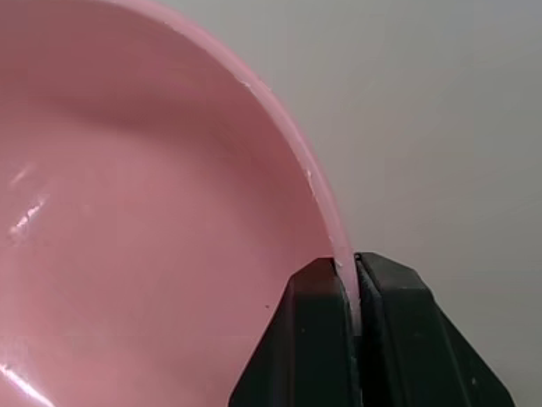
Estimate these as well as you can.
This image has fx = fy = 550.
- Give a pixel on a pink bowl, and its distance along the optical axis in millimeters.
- (59, 293), 142 millimeters
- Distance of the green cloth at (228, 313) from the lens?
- I don't see a green cloth.
